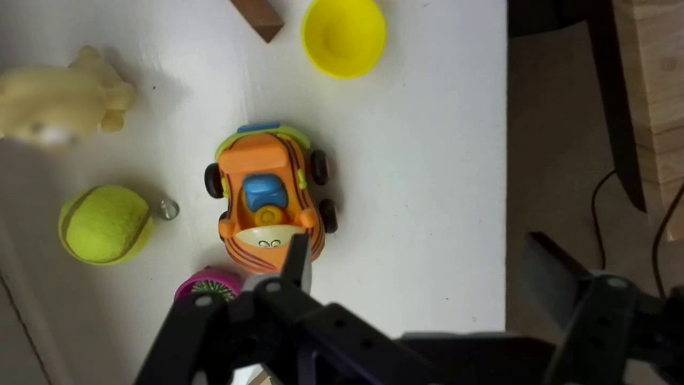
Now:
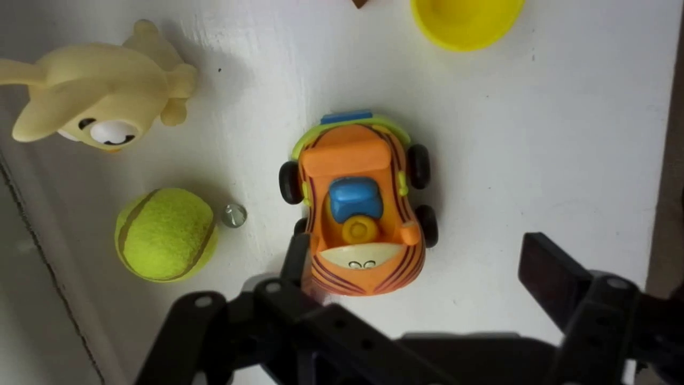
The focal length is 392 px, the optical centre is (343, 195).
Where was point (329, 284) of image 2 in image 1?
[245, 261]
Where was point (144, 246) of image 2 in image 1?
[84, 232]
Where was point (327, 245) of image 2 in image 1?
[241, 228]
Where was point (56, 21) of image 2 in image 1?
[8, 42]
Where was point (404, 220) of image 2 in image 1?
[303, 208]
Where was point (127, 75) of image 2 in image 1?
[72, 91]
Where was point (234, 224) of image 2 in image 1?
[168, 217]
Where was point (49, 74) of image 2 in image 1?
[6, 89]
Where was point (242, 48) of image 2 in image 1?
[173, 70]
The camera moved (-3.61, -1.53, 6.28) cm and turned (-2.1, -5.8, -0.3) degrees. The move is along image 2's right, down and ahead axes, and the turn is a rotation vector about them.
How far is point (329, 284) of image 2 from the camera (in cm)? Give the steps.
In image 1: (245, 261)
Lens distortion: small
With the camera's turn undone = (245, 261) rotated by (2.1, 5.8, 0.3) degrees = (286, 245)
Shift in x = 286 - 329 = -43 px
Pixels from centre = 286 - 343 = -57 px
Depth = (focal length · move right - pixels from centre · move ahead) / shift = (392 · (-3.61) - (-57) · 6.28) / (-43) = (-1415.12 - (-357.96)) / (-43) = -1057.16 / (-43) = 24.6 cm
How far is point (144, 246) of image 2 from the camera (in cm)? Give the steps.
In image 1: (84, 232)
Lens distortion: small
With the camera's turn undone = (84, 232) rotated by (2.1, 5.8, 0.3) degrees = (138, 215)
Shift in y = 215 - 246 = -31 px
Pixels from centre = 215 - 195 = 20 px
Depth = (focal length · move down - pixels from centre · move ahead) / shift = (392 · (-1.53) - 20 · 6.28) / (-31) = (-599.76 - 125.6) / (-31) = -725.36 / (-31) = 23.4 cm
